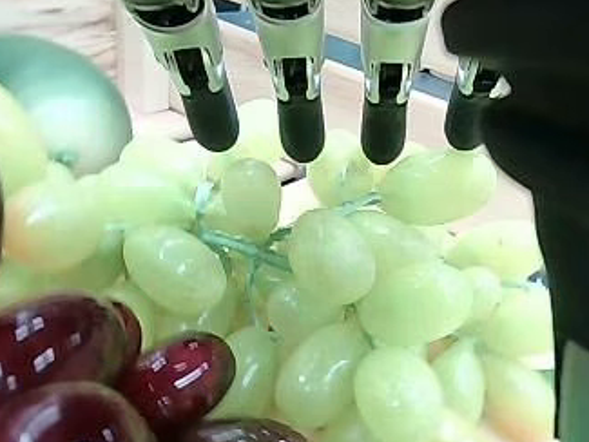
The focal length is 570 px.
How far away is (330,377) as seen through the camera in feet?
0.446

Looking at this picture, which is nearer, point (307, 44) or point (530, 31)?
point (530, 31)

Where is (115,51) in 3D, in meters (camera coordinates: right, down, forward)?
(-0.120, -0.112, 0.443)

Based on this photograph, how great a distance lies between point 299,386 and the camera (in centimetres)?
13.3

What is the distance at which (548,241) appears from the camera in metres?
0.064

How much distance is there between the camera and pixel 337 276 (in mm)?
142

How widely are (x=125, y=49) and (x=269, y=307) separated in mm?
344

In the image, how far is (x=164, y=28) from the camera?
14.4 centimetres

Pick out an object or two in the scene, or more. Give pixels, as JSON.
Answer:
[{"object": "green mango", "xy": [49, 86]}]

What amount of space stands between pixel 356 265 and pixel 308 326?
0.021 metres

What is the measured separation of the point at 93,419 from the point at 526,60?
7.7cm

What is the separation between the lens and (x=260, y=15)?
5.87 inches

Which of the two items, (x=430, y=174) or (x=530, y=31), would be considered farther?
(x=430, y=174)

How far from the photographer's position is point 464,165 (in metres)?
0.159

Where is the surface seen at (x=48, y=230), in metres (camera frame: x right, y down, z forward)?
(-0.057, 0.003, 0.145)

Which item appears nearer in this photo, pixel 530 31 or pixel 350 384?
pixel 530 31

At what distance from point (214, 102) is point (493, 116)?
0.336 ft

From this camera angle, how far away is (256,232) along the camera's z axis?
0.538 feet
